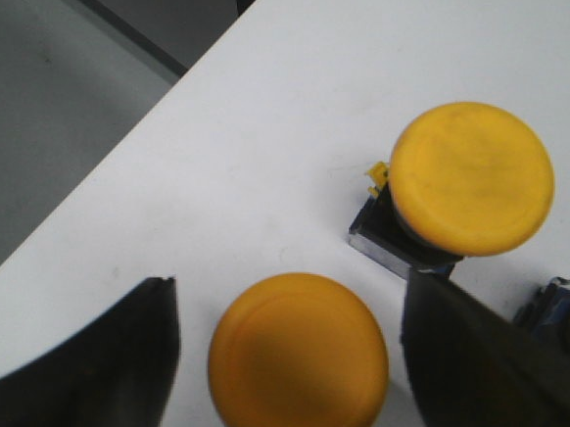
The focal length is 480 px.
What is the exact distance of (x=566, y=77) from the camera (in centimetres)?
20.2

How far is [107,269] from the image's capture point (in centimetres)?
18.2

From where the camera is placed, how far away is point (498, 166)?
0.112 m

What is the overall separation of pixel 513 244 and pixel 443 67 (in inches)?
4.63

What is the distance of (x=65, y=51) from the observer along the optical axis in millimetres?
1048

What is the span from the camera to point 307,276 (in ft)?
0.355

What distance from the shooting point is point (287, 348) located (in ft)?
0.335

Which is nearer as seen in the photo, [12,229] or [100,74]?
[12,229]

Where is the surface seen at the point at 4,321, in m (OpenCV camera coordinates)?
(-0.102, 0.039, 0.178)

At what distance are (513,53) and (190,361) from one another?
18.2cm

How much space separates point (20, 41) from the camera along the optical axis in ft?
3.469

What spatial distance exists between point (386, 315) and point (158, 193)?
9.9cm

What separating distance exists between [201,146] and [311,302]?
10.9 cm

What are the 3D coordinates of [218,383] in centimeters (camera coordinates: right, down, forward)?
(-1.4, 3.5, 10.1)

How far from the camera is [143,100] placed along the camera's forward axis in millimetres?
1017

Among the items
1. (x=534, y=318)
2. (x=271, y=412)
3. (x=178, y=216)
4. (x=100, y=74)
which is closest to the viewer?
(x=271, y=412)

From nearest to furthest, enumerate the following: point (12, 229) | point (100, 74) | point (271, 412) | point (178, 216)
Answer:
point (271, 412), point (178, 216), point (12, 229), point (100, 74)

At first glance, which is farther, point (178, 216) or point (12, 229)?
point (12, 229)

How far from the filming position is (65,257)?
18.4 centimetres

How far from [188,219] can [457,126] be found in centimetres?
11.0

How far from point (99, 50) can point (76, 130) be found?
0.190 meters

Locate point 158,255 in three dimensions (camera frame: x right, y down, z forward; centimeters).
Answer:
(-4.8, 1.6, 18.4)

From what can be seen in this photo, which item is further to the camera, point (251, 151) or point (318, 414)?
point (251, 151)
